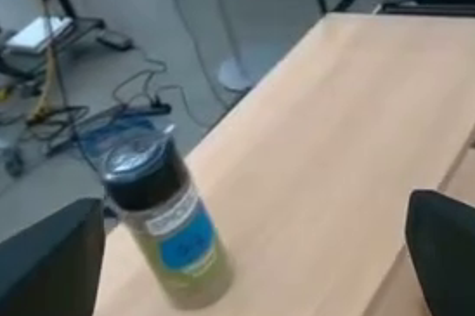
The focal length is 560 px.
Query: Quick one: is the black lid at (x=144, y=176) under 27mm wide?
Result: no
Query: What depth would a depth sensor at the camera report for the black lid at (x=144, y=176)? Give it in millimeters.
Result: 288mm
